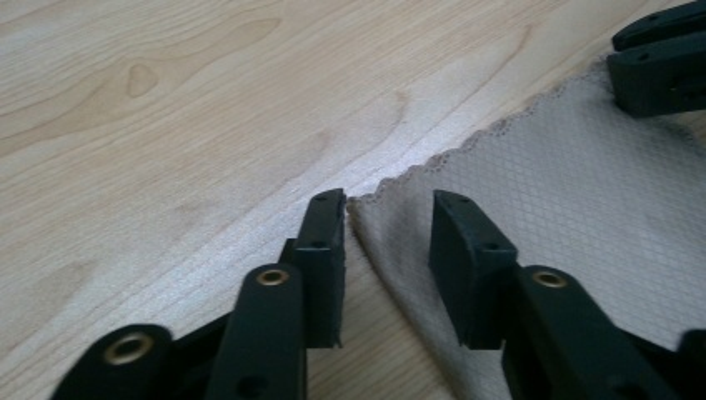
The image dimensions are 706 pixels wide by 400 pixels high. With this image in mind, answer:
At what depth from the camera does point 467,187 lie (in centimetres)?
11.9

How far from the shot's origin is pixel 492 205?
11.8 cm

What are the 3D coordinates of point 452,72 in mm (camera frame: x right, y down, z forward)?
(38, -49, 139)

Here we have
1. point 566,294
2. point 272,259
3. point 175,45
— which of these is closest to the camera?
point 566,294

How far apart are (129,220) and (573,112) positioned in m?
0.159

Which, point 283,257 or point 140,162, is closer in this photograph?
point 283,257

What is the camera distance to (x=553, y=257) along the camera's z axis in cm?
11.1

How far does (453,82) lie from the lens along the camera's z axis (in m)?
0.137

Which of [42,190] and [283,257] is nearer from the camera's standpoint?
[283,257]

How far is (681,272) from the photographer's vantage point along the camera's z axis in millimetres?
111

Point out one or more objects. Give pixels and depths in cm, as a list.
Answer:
- cloth (565,192): 12.1 cm

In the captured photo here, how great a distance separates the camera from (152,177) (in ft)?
0.393

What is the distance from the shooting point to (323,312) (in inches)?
2.98

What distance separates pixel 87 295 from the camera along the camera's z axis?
4.15 inches

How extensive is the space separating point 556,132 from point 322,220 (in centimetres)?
9.8

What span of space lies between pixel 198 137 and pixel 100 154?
33 mm

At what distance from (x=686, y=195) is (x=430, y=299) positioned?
9.9 cm

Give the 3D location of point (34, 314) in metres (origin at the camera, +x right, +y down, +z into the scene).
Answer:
(-0.092, 0.033, 0.103)
